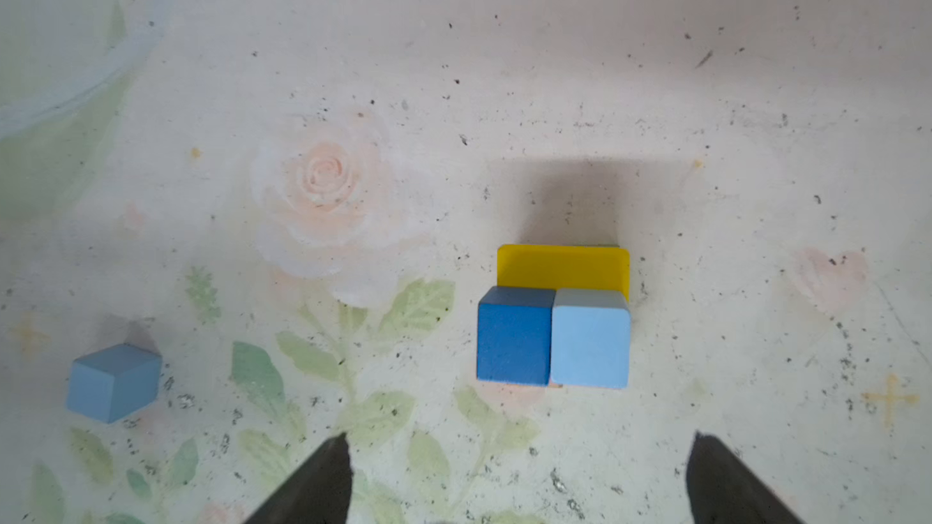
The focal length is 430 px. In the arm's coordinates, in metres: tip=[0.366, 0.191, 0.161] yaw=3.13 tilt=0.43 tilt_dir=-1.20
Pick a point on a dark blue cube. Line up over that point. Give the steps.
Dark blue cube: pixel (512, 309)
Spot straight below the gripper: (547, 343)
Offset right in the image ≈ -0.013 m
Offset up in the image ≈ 0.011 m
Image right, in the arm's axes = (cos(yaw), sin(yaw)) = (cos(3.13), sin(3.13)) = (-1.000, 0.012)
Image up, in the arm's axes = (-sin(yaw), cos(yaw)) = (-0.012, -1.000)
Move = offset right · image right + offset up · image up = -0.013 · (-1.000, 0.012) + 0.011 · (-0.012, -1.000) = (0.013, -0.011) m
New position = tip + move = (0.366, 0.191) + (0.013, -0.011) = (0.379, 0.180) m
Distance to move = √(0.013² + (-0.011)²) = 0.017 m
Lined up to begin with (within 0.02 m)? 0.017 < 0.02, so yes
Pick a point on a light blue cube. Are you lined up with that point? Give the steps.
Light blue cube: pixel (112, 383)
Spot straight below the gripper: (547, 343)
Offset right in the image ≈ -0.260 m
Offset up in the image ≈ -0.052 m
Image right, in the arm's axes = (cos(yaw), sin(yaw)) = (cos(3.13), sin(3.13)) = (-1.000, 0.012)
Image up, in the arm's axes = (-sin(yaw), cos(yaw)) = (-0.012, -1.000)
Move = offset right · image right + offset up · image up = -0.260 · (-1.000, 0.012) + (-0.052) · (-0.012, -1.000) = (0.261, 0.049) m
New position = tip + move = (0.366, 0.191) + (0.261, 0.049) = (0.627, 0.240) m
Distance to move = √(0.261² + 0.049²) = 0.266 m
Lined up (within 0.02 m)? 0.266 ≥ 0.02, so no
